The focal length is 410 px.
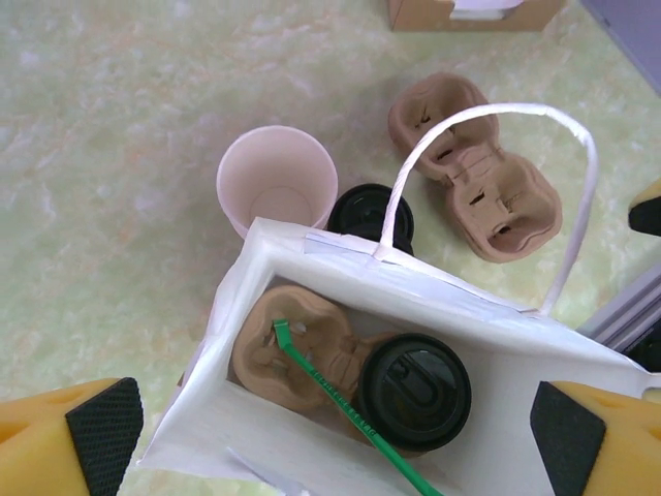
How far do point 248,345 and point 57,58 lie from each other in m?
0.404

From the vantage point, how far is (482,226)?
45.7 cm

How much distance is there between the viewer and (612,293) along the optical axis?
1.567 ft

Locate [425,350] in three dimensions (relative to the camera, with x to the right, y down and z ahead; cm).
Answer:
(7.4, 8.1, 31.9)

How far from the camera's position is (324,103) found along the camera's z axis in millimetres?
488

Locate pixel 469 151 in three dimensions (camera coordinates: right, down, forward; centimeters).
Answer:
(14.7, -10.2, 42.9)

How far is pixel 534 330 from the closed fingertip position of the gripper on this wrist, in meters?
0.164

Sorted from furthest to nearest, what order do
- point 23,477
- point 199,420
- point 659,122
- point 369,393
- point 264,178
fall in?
point 659,122 → point 264,178 → point 369,393 → point 199,420 → point 23,477

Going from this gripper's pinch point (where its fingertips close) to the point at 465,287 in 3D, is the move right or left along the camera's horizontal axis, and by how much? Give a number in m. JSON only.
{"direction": "right", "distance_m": 0.063}

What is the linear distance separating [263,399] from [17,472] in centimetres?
32.1

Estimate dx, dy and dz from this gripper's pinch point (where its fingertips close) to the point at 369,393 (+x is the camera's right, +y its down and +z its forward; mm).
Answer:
(29, 82, 216)

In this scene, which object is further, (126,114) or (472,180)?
(126,114)

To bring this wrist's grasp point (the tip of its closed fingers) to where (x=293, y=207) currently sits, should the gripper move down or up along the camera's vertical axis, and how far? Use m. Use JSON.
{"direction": "up", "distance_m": 0.072}

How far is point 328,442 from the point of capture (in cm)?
32.4

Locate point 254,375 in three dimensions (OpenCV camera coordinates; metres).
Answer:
(-0.069, 0.116, 0.369)

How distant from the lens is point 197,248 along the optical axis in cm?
44.3

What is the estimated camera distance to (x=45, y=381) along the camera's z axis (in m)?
0.405

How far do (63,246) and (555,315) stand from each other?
55.3cm

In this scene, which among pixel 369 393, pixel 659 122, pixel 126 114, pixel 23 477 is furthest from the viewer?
pixel 659 122

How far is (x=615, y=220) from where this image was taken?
496 mm

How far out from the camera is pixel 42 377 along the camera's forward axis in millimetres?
405

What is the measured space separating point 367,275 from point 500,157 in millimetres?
289

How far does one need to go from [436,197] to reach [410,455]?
0.280 meters

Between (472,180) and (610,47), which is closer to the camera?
(472,180)

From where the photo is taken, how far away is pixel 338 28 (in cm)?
50.9

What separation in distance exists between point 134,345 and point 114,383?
37.6 centimetres

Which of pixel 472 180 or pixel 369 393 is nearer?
pixel 369 393
